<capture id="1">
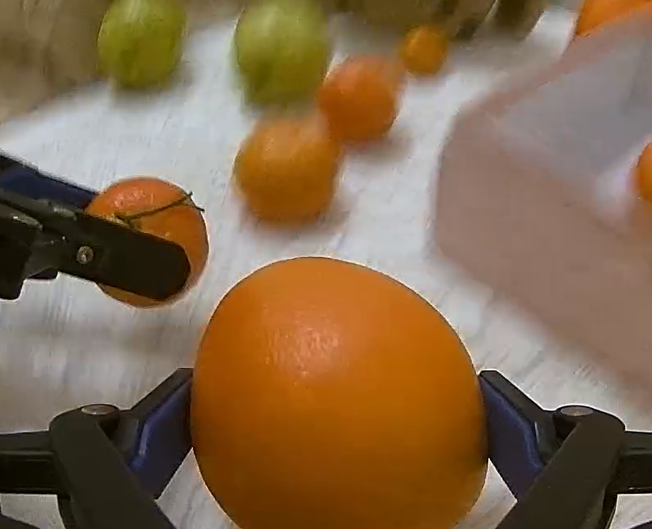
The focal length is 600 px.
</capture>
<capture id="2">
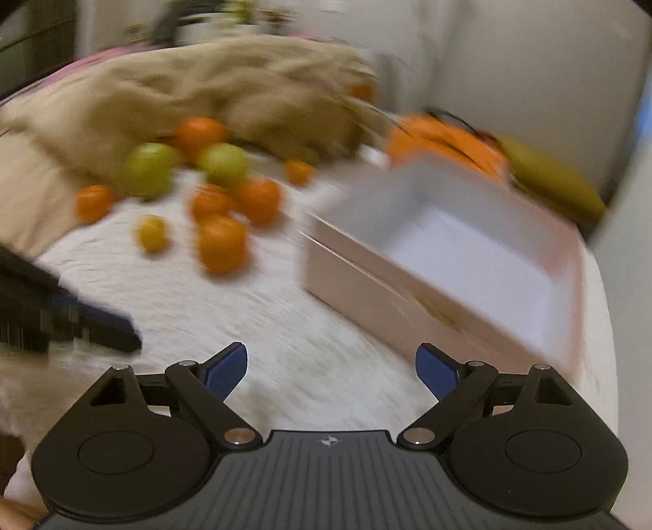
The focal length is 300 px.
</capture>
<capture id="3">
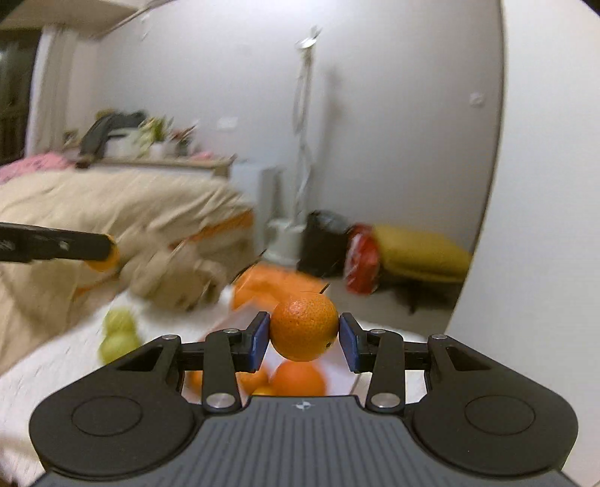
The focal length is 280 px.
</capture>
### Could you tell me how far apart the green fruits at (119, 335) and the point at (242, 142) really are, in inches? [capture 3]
74.6 inches

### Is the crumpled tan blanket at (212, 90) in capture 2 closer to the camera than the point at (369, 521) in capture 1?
no

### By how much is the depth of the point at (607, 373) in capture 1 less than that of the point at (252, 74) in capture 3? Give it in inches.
60.6 inches

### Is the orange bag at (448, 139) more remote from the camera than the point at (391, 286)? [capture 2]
yes

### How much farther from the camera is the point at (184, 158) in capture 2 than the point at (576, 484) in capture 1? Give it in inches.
11.2 inches

